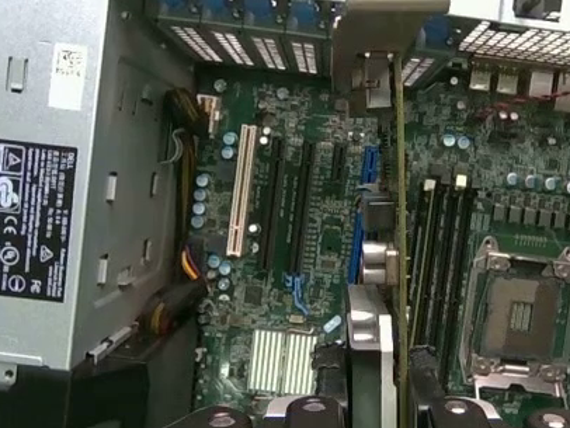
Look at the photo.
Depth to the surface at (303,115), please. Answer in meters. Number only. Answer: 0.368
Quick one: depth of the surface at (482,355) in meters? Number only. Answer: 0.366
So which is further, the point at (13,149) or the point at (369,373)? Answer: point at (13,149)
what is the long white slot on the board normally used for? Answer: plugging in an expansion card
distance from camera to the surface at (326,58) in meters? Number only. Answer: 0.305
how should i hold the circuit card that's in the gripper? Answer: by its edges, gently
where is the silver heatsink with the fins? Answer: the finned heatsink is on the green motherboard, below the expansion slots.
